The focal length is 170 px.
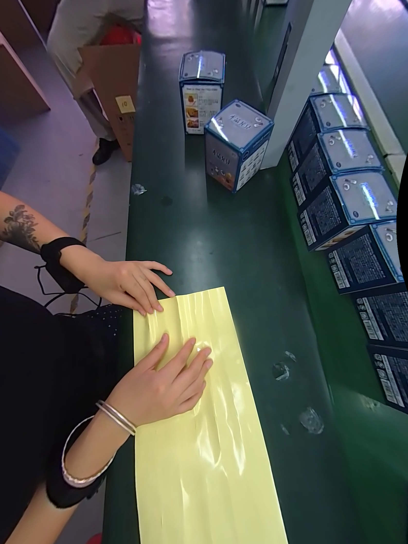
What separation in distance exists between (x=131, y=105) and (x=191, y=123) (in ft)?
3.24

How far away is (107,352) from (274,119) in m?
0.54

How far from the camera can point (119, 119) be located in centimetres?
109.3

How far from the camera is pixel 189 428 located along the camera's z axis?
0.23 meters

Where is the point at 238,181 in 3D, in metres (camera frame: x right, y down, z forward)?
(0.063, -0.167, 0.318)

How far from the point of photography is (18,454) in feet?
0.81

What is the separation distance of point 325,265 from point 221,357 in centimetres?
24.4

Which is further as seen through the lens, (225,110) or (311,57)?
(225,110)

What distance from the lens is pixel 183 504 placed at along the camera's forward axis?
0.20 m

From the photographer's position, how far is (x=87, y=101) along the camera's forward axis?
1.04 m

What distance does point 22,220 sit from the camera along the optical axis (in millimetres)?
265

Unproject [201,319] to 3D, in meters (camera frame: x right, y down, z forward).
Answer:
(-0.004, 0.079, 0.284)

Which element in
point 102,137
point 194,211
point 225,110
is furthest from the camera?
point 102,137

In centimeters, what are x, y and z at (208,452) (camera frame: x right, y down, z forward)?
(0.6, 22.8, 21.7)

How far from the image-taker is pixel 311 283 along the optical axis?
1.095ft

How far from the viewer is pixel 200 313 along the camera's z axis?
0.29m

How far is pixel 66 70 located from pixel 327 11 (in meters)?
1.51

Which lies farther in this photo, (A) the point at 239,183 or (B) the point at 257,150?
(A) the point at 239,183

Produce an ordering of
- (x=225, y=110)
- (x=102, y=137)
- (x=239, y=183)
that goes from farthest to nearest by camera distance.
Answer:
(x=102, y=137) → (x=239, y=183) → (x=225, y=110)

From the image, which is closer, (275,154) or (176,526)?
(176,526)

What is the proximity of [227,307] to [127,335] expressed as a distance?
278 millimetres

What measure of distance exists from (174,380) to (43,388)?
0.27 m

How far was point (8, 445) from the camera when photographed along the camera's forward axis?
9.89 inches
